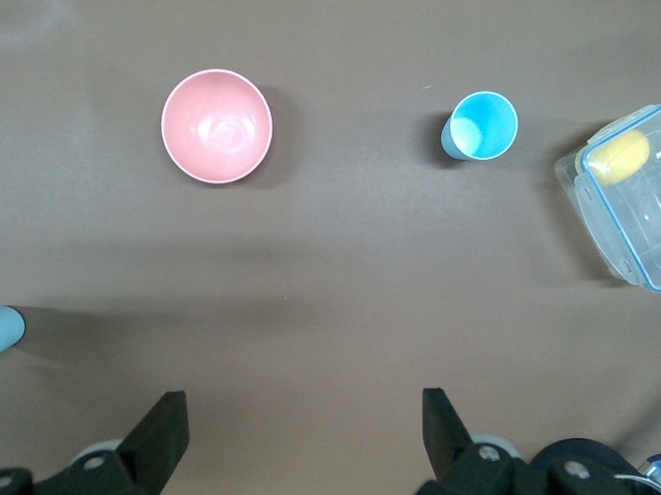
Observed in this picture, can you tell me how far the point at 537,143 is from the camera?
53.0cm

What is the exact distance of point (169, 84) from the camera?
1.722 ft

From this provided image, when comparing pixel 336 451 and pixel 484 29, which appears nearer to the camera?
pixel 484 29

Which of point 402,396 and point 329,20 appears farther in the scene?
point 402,396

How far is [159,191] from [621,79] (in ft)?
2.073

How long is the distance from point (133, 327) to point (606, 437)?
0.695m

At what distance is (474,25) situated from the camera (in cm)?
51.6

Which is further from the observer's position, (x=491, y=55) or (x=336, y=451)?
(x=336, y=451)

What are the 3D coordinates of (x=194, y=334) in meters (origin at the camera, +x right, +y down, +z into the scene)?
(-0.193, 0.120, 0.558)

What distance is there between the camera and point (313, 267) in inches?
21.54

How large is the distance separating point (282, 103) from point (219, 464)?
20.43 inches

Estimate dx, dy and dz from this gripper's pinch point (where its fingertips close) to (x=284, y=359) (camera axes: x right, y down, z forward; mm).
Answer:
(-57, 95, 397)

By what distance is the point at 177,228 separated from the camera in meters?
0.543

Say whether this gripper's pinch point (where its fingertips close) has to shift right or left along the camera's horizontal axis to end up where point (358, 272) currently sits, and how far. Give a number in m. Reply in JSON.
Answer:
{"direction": "right", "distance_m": 0.046}

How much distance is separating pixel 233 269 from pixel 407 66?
1.169 feet

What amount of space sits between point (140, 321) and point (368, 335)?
318 mm

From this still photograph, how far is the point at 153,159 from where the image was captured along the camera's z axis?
21.04 inches

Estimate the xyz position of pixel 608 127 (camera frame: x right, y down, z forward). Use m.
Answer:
(0.327, -0.145, 0.469)

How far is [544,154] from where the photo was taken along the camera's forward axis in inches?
20.94

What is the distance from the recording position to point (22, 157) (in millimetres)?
535

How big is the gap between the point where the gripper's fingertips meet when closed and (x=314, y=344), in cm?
40.2

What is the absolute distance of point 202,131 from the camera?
51.5 centimetres

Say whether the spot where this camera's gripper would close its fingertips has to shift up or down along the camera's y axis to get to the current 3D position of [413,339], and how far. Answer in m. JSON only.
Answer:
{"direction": "down", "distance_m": 0.067}

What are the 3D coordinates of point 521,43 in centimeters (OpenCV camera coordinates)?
(24.6, -26.9, 51.8)

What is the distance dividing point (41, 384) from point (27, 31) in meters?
0.481
